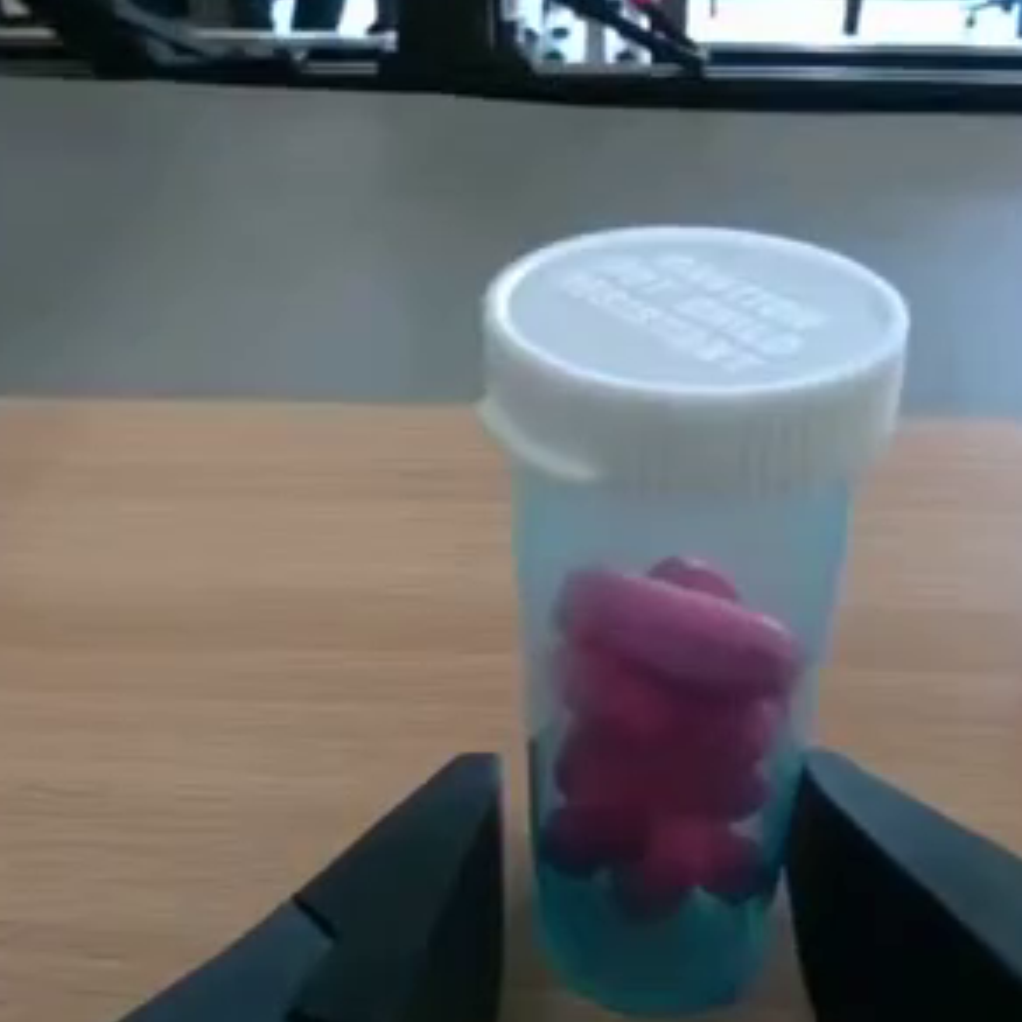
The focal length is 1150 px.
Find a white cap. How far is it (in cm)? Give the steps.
Location: (694, 348)
Edge pixels: (486, 352), (902, 367)
Apparent size = sqrt((902 - 486)^2 + (367 - 352)^2) = 416 px
True size: about 2.6 cm
Distance from the camera = focal length * true size / apparent size = 1150 * 2.6 / 416 = 7.2 cm
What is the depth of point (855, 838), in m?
0.090
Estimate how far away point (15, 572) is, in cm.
16.0
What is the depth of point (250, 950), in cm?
6.8
